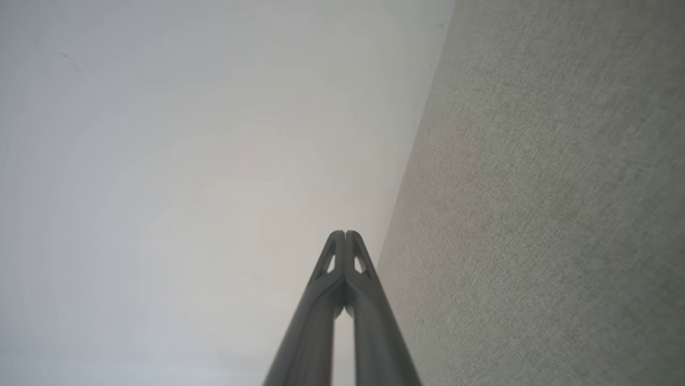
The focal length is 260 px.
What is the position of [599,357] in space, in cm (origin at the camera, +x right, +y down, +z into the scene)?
(12.1, 7.7, 11.8)

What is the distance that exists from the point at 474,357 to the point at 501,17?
0.270 metres

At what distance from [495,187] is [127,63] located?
0.565m

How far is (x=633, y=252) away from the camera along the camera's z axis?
0.353 feet

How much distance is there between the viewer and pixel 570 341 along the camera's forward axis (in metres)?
0.131

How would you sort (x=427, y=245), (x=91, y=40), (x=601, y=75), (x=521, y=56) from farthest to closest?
1. (x=91, y=40)
2. (x=427, y=245)
3. (x=521, y=56)
4. (x=601, y=75)

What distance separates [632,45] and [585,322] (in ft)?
0.433

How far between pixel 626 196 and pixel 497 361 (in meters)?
0.132

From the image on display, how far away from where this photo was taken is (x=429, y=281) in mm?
278

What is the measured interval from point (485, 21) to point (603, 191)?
192 mm

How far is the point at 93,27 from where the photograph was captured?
15.58 inches

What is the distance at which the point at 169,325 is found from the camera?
68.3 cm

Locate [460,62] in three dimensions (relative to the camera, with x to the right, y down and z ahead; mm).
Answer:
(123, -136, 272)

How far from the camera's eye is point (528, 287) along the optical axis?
15.8 centimetres

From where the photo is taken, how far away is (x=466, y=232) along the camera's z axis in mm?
221

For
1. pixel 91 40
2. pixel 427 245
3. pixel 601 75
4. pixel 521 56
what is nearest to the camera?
pixel 601 75

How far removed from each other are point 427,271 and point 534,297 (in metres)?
0.136

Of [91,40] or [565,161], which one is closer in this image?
[565,161]

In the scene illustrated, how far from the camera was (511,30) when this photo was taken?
0.638ft

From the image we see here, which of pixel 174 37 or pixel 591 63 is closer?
pixel 591 63

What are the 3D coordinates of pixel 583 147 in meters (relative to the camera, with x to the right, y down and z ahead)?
(0.124, -0.023, 0.132)

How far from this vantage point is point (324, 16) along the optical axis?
1.429 ft

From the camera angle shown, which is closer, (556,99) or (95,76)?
(556,99)
